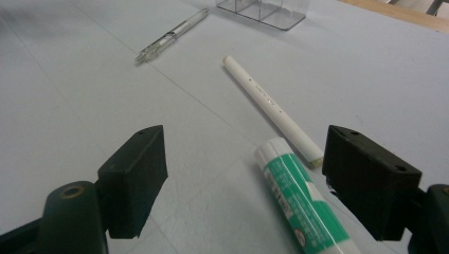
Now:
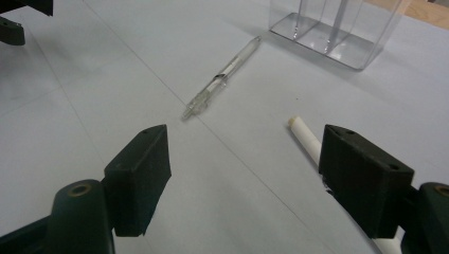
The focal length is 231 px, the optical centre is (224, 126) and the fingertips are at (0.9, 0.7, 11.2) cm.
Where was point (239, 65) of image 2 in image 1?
[188, 29]
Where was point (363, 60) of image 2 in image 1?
[289, 24]
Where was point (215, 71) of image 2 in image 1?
[166, 31]
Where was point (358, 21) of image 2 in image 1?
out of view
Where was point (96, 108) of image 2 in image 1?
[59, 60]
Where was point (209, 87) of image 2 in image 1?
[160, 40]
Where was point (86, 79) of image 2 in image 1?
[50, 41]
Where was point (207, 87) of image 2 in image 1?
[158, 40]
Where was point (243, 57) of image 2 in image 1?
[191, 22]
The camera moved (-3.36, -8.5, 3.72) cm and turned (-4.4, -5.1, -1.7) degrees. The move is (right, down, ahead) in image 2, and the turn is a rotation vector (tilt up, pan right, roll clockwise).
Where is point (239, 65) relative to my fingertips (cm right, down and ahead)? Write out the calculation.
In image 1: (188, 29)
Lens distortion: small
Without the rotation = (188, 29) rotated by (4.4, 5.1, 1.7) degrees = (211, 8)
Disparity in y = 8 − 65 = -57 px
Pixels from centre = 8 − 126 = -118 px
Depth = (focal length × move down − pixels from centre × move ahead) ÷ disparity = (231 × (-8.5) − (-118) × 3.72) ÷ (-57) = (-1963.5 − (-438.96)) ÷ (-57) = -1524.54 ÷ (-57) = 26.7 cm
Right of the camera = (x − centre x) × depth ÷ focal length = (239 − 224) × 26.7 ÷ 231 = 1.7 cm
Down from the camera = (y − centre y) × depth ÷ focal length = (65 − 126) × 26.7 ÷ 231 = -7.1 cm
Offset = (right, down, depth) − fingertips = (1.7, -7.1, 26.7) − (0.9, 0.7, 11.2) = (0.8, -7.8, 15.5) cm
Between the fingers? no
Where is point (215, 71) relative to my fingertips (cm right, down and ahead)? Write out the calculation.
In image 1: (166, 31)
Lens distortion: small
Without the rotation = (166, 31) rotated by (4.4, 5.1, 1.7) degrees = (189, 10)
Disparity in y = 10 − 71 = -61 px
Pixels from centre = 10 − 126 = -116 px
Depth = (focal length × move down − pixels from centre × move ahead) ÷ disparity = (231 × (-8.5) − (-116) × 3.72) ÷ (-61) = (-1963.5 − (-431.52)) ÷ (-61) = -1531.98 ÷ (-61) = 25.1 cm
Right of the camera = (x − centre x) × depth ÷ focal length = (215 − 224) × 25.1 ÷ 231 = -1.0 cm
Down from the camera = (y − centre y) × depth ÷ focal length = (71 − 126) × 25.1 ÷ 231 = -6.0 cm
Offset = (right, down, depth) − fingertips = (-1.0, -6.0, 25.1) − (0.9, 0.7, 11.2) = (-1.9, -6.7, 13.9) cm
Between the fingers? no
